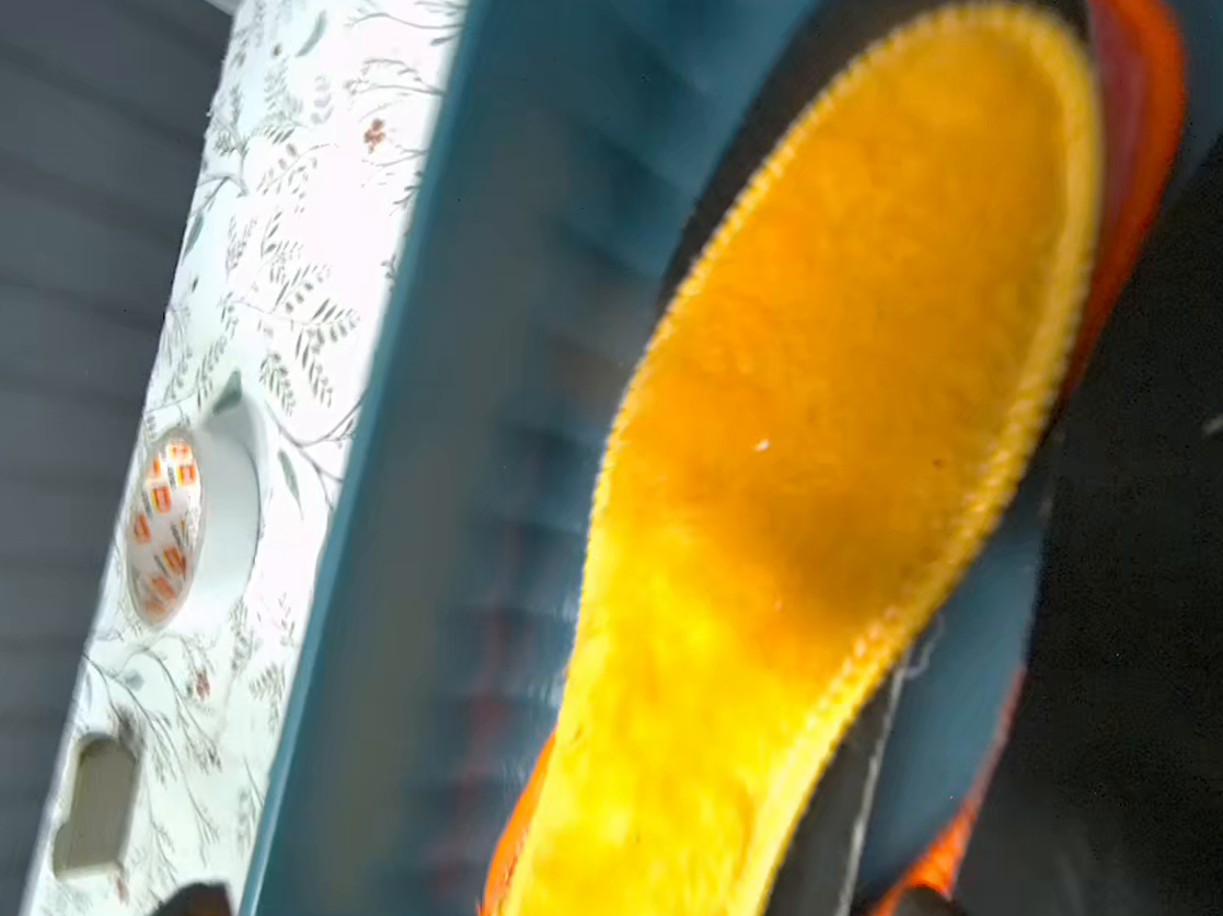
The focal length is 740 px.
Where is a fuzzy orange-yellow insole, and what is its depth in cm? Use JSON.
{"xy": [841, 390], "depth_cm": 12.7}
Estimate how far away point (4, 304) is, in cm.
45.3
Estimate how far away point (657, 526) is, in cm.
14.7
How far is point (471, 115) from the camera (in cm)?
15.8
